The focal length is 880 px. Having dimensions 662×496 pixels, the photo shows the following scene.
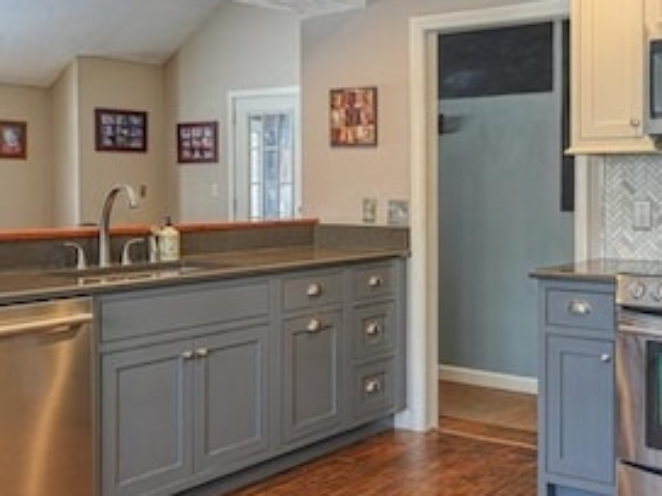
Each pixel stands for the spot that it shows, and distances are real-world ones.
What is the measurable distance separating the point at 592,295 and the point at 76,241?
201 cm

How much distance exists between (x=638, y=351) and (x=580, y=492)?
2.10 feet

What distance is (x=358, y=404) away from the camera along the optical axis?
13.5ft

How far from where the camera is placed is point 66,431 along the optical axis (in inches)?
115

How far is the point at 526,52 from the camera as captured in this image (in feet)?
16.1

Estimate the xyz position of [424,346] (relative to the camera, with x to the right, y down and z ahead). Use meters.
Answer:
(0.47, 0.49, 4.33)

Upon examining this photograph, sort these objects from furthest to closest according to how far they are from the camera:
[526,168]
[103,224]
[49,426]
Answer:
[526,168], [103,224], [49,426]

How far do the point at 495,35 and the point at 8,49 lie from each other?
13.7ft

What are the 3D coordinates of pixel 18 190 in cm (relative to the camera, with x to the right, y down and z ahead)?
(-259, -50, 798)

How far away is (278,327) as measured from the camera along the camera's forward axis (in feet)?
12.1

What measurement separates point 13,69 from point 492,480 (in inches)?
227

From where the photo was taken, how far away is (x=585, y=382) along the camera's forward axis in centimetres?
310

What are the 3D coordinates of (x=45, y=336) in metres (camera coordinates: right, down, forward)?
(-0.84, 0.26, 2.84)

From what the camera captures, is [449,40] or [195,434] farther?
[449,40]

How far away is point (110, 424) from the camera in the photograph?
122 inches

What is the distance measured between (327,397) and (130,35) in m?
4.66

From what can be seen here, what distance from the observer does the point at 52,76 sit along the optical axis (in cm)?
800

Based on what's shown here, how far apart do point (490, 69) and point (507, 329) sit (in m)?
1.55

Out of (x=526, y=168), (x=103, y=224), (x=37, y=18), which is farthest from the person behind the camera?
(x=37, y=18)

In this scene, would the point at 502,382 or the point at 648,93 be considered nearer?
the point at 648,93

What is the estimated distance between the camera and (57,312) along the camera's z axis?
2.86 metres

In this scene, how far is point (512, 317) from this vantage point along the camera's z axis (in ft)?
16.7

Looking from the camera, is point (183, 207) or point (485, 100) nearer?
point (485, 100)
